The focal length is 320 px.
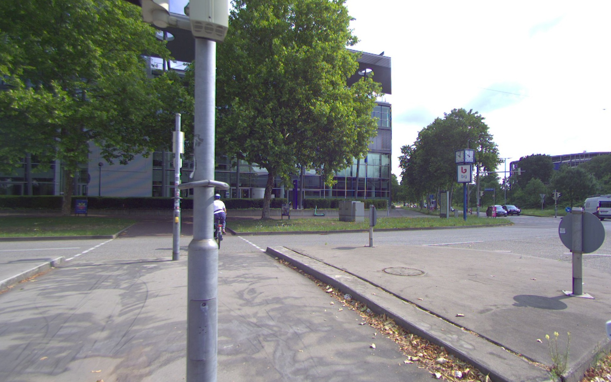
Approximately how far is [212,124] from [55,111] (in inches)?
289

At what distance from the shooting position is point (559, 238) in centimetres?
1295

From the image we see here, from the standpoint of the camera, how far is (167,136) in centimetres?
2393

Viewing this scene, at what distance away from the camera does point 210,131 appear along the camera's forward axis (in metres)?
18.7

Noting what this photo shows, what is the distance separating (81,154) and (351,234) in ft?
46.2

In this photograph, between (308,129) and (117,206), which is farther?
(117,206)

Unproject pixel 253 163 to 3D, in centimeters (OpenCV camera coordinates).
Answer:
(-704, -363, 4413)

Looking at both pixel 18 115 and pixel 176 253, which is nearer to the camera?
pixel 176 253

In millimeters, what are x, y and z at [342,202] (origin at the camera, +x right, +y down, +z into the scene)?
(4089, 1187, 35155)

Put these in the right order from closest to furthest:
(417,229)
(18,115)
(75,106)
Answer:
(18,115) < (75,106) < (417,229)

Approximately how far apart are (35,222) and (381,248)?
18637mm

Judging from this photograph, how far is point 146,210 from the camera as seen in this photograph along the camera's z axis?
89.8ft

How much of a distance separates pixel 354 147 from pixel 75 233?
15.1 meters

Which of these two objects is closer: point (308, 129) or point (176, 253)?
point (176, 253)

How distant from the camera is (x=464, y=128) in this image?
45351 mm

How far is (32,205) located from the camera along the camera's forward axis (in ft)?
81.9

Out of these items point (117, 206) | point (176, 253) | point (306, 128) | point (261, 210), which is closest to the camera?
point (176, 253)

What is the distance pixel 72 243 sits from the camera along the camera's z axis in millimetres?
12265

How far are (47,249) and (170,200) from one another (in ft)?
59.4

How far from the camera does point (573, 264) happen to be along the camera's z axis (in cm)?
704

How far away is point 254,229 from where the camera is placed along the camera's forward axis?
33.9 ft

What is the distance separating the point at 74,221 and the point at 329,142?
16029mm

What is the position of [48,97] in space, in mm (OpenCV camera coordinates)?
(-12319, -4307, 15629)
